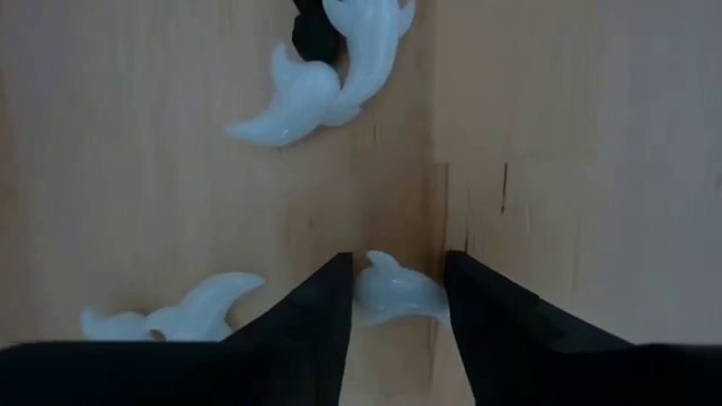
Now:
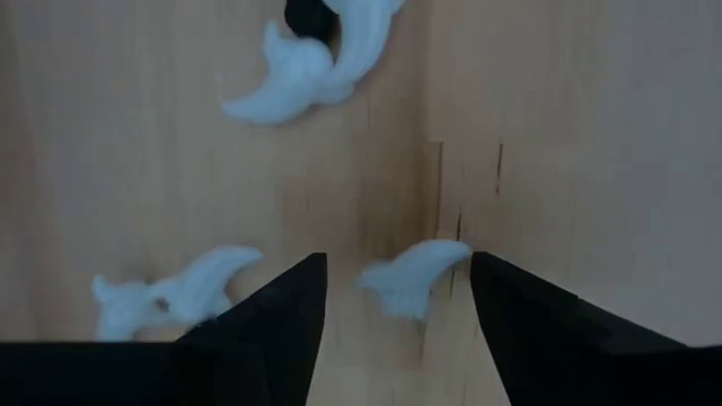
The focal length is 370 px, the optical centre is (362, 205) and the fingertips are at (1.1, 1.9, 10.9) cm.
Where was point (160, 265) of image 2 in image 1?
[154, 296]
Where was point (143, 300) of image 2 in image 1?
[139, 333]
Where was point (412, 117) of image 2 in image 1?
[418, 139]
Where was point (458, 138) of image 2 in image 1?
[464, 158]
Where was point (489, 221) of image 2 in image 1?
[496, 243]
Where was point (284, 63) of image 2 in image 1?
[291, 86]
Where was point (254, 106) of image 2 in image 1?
[258, 128]
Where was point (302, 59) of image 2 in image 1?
[310, 82]
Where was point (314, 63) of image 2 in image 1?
[321, 86]
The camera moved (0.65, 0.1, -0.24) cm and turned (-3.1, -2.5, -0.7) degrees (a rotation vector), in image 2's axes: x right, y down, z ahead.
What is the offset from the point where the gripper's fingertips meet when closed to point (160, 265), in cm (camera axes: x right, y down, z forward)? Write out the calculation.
In image 1: (154, 296)
Lens distortion: small
With the camera's turn undone = (154, 296) rotated by (3.1, 2.5, 0.7) degrees = (176, 271)
Disparity in x = 176 − 160 = 16 px
Pixels from centre = 176 − 362 = -186 px
Depth = (focal length × move right − pixels from centre × move ahead) / disparity = (370 × 0.65 − (-186) × (-0.24)) / 16 = (240.5 − 44.64) / 16 = 195.86 / 16 = 12.2 cm
Right of the camera = (x − centre x) × depth / focal length = (160 − 362) × 12.2 / 370 = -6.7 cm
Down from the camera = (y − centre y) × depth / focal length = (265 − 205) × 12.2 / 370 = 2.0 cm
Offset = (right, down, depth) − fingertips = (-6.7, 2.0, 12.2) − (1.1, 1.9, 10.9) = (-7.8, 0.1, 1.3) cm
Would the fingertips close on that exact spot? no
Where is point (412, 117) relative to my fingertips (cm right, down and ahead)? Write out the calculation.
In image 1: (418, 139)
Lens distortion: small
With the camera's turn undone = (418, 139) rotated by (3.1, 2.5, 0.7) degrees = (436, 118)
Disparity in x = 436 − 412 = 24 px
Pixels from centre = 436 − 362 = 74 px
Depth = (focal length × move right − pixels from centre × move ahead) / disparity = (370 × 0.65 − 74 × (-0.24)) / 24 = (240.5 − (-17.76)) / 24 = 258.26 / 24 = 10.8 cm
Right of the camera = (x − centre x) × depth / focal length = (412 − 362) × 10.8 / 370 = 1.5 cm
Down from the camera = (y − centre y) × depth / focal length = (117 − 205) × 10.8 / 370 = -2.6 cm
Offset = (right, down, depth) − fingertips = (1.5, -2.6, 10.8) − (1.1, 1.9, 10.9) = (0.4, -4.5, -0.1) cm
Would the fingertips close on that exact spot? no
